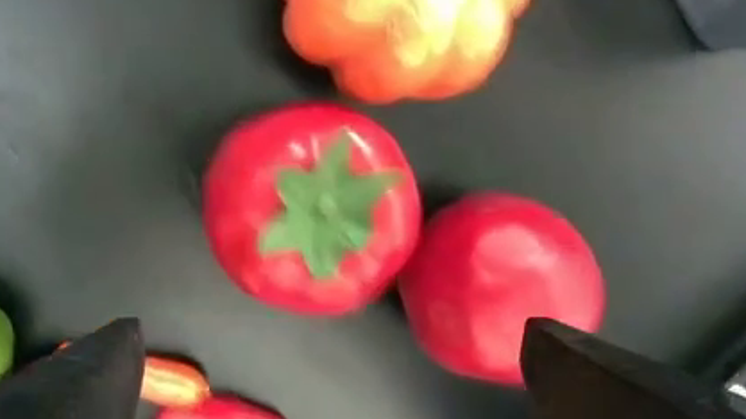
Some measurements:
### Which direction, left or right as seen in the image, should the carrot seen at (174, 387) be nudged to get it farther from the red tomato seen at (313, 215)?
left

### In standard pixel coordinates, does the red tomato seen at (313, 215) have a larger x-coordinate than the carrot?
yes

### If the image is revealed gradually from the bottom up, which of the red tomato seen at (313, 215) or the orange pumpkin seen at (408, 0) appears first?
the red tomato

